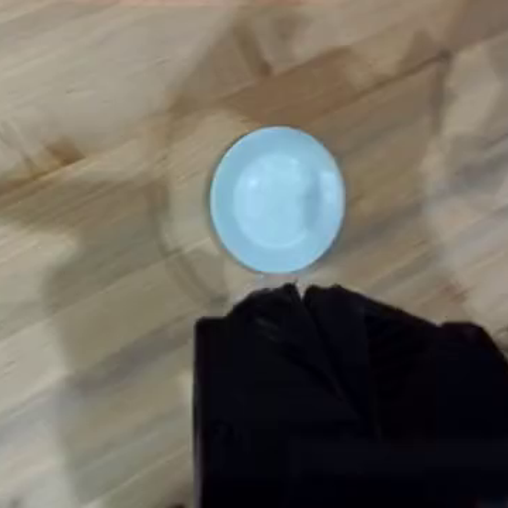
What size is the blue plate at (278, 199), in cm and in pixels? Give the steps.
True size ≈ 11.7 cm
Edge pixels: (276, 126), (276, 274)
Size in pixels = 274 - 126 = 148 px
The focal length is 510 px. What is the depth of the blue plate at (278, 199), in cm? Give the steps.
Depth = focal length · true size / size in pixels = 510 · 11.7 / 148 = 40.3 cm
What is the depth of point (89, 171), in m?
0.38
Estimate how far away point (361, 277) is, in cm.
44.0
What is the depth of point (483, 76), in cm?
46.3
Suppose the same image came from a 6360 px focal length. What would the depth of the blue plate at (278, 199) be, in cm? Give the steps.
Depth = focal length · true size / size in pixels = 6360 · 11.7 / 148 = 502.8 cm
